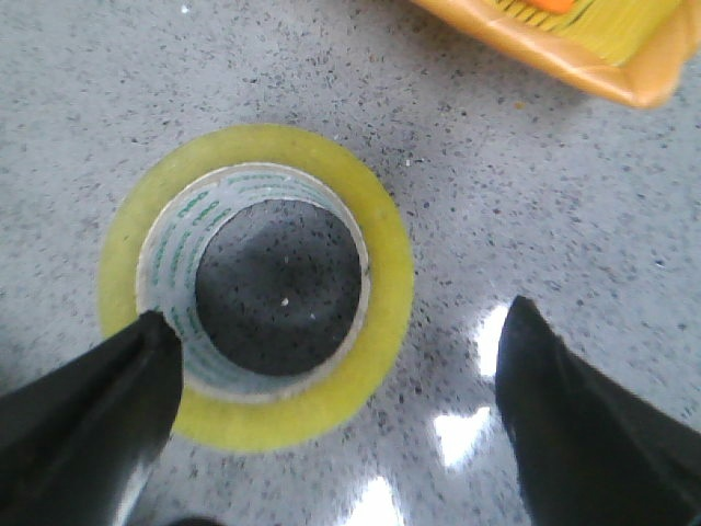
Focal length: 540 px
camera-to-point at [187, 277] distance ... 0.228 m
the point at [9, 25] range from camera ... 0.264 m
distant one of the point at [627, 486], the point at [474, 455] ... the point at [474, 455]
depth reading for the point at [583, 197] ... 0.226 m
depth reading for the point at [468, 286] ... 0.225 m
